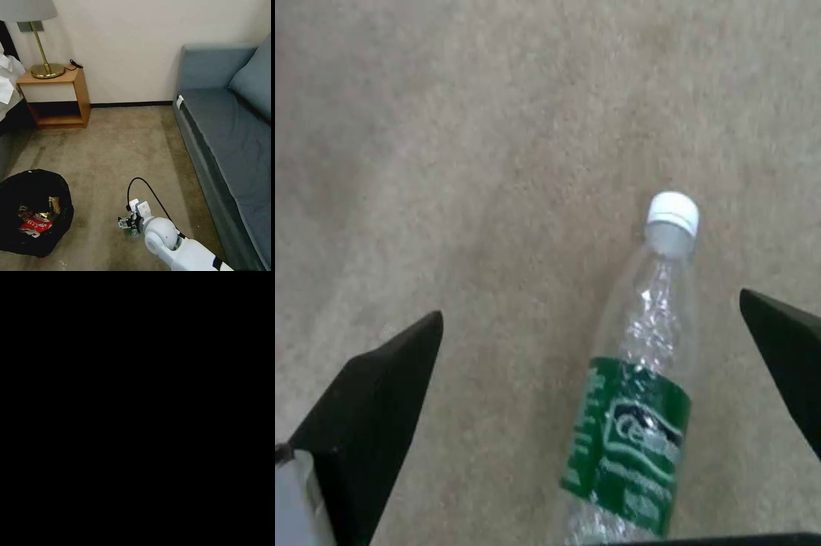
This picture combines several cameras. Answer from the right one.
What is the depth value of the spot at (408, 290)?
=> 27.8 cm.
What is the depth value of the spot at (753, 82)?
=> 27.9 cm.
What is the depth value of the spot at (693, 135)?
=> 27.6 cm.
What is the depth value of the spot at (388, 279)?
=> 28.2 cm.
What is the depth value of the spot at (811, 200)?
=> 25.3 cm.
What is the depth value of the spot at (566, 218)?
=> 27.4 cm.
